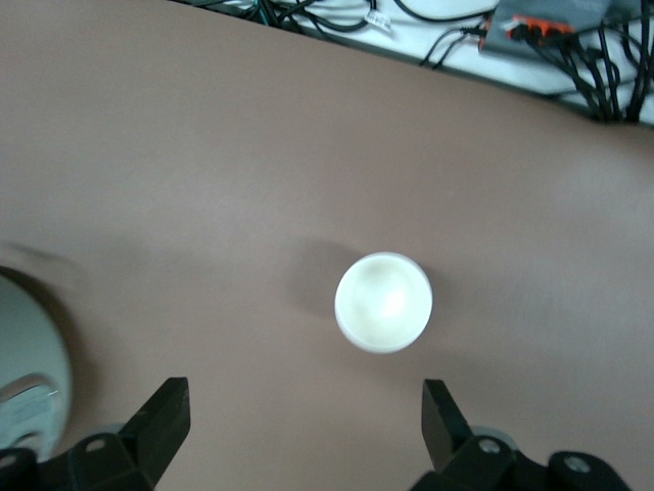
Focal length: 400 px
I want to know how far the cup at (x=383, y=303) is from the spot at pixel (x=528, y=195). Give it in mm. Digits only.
185
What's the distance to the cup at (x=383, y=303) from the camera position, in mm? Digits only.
354
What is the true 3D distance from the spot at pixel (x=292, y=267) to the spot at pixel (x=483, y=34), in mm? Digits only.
296
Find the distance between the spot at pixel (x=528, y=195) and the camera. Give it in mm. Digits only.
392
